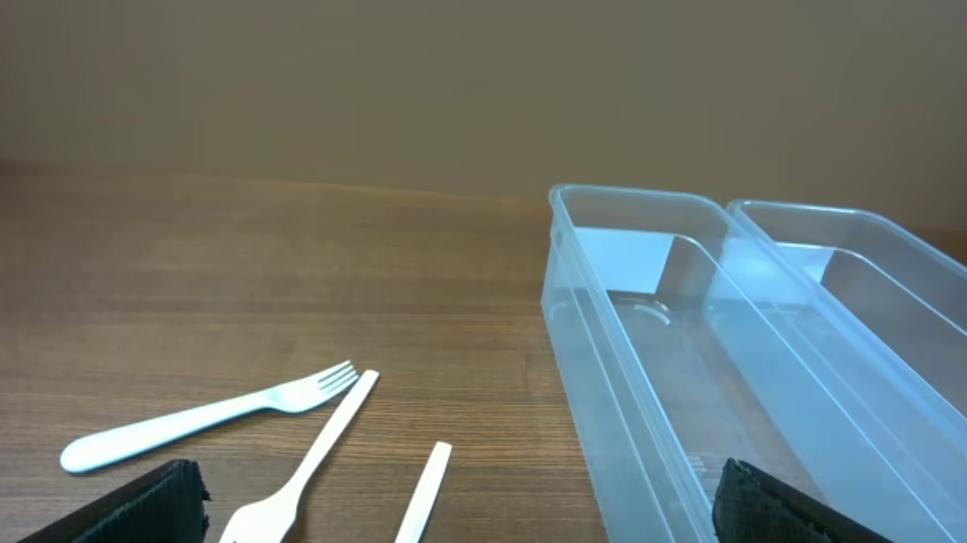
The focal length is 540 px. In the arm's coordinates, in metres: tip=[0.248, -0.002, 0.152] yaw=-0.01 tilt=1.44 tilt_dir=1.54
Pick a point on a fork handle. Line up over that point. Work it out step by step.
Fork handle: at (107, 446)
Going straight down, the gripper lands: below the picture
Gap right in the picture ≈ -0.171 m
Gap up in the picture ≈ 0.129 m
Picture right, in the arm's axes = (cos(yaw), sin(yaw)) = (cos(-0.01), sin(-0.01)) = (1.000, -0.010)
Picture up, in the arm's axes = (-sin(yaw), cos(yaw)) = (0.010, 1.000)
Move = gap right × picture right + gap up × picture up = -0.171 × (1.000, -0.010) + 0.129 × (0.010, 1.000) = (-0.170, 0.131) m
New position = tip + move = (0.248, -0.002) + (-0.170, 0.131) = (0.078, 0.129) m
Length of the move = √((-0.170)² + 0.131²) = 0.215 m
Lined up to begin with (within 0.02 m)? 0.215 ≥ 0.02, so no
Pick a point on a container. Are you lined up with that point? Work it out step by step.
Container: at (686, 311)
Going straight down, the gripper lands: below the picture
Gap right in the picture ≈ 0.206 m
Gap up in the picture ≈ 0.304 m
Picture right, in the arm's axes = (cos(yaw), sin(yaw)) = (cos(-0.01), sin(-0.01)) = (1.000, -0.010)
Picture up, in the arm's axes = (-sin(yaw), cos(yaw)) = (0.010, 1.000)
Move = gap right × picture right + gap up × picture up = 0.206 × (1.000, -0.010) + 0.304 × (0.010, 1.000) = (0.209, 0.302) m
New position = tip + move = (0.248, -0.002) + (0.209, 0.302) = (0.457, 0.300) m
Length of the move = √(0.209² + 0.302²) = 0.367 m
Lined up (within 0.02 m)? 0.367 ≥ 0.02, so no
